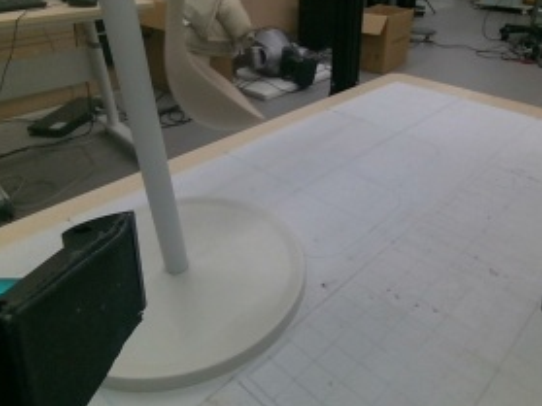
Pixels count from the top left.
- How far does pixel [100, 232] lie from the point of view of this shot? Answer in centimetres.
= 7.8
- Pixel [410, 82] is how far from the camera? Answer in centimetres.
= 75.8
- In terms of distance from the camera, does pixel [535, 335] exceed pixel [187, 2]? Yes or no?
= No.
- So which is further, pixel [201, 206] or pixel [109, 358]?
= pixel [201, 206]
- Pixel [201, 206] from pixel [535, 335], distance? Answer in centimetres.
= 31.1
- does the camera sit more than 500cm from pixel [272, 61]
Yes or no?
= No.
